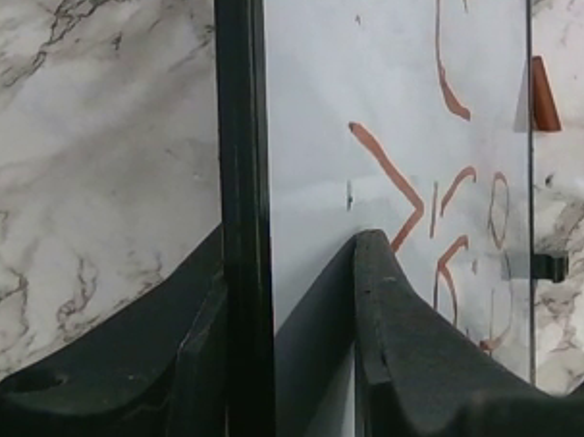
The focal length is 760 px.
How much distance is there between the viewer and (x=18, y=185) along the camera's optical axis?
0.995ft

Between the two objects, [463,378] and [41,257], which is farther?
[41,257]

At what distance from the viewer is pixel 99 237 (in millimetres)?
316

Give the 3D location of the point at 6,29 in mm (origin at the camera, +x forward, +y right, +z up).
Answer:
(294, -112, 74)

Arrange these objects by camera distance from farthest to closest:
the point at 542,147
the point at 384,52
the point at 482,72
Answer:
the point at 542,147
the point at 482,72
the point at 384,52

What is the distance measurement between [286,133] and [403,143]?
64mm

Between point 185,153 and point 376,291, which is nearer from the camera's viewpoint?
point 376,291

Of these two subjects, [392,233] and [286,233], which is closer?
[286,233]

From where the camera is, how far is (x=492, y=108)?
27.6 centimetres

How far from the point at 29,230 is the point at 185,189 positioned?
2.54 inches

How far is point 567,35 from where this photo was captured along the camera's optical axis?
0.399 m

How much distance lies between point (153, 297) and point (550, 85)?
1.124ft

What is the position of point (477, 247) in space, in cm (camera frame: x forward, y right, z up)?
(25.1, 6.2, -0.9)

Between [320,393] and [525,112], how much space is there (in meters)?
0.264

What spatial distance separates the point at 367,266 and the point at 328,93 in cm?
3.2

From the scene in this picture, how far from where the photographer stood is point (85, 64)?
1.003 ft

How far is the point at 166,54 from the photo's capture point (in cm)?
31.6

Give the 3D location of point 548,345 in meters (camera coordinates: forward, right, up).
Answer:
(0.415, 0.141, -0.070)

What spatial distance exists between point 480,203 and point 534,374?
18.8cm

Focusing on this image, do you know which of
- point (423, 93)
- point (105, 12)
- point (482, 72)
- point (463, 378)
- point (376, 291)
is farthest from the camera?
point (105, 12)

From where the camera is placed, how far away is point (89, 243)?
315mm

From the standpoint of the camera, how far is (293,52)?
119 millimetres

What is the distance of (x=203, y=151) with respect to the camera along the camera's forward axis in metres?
0.326
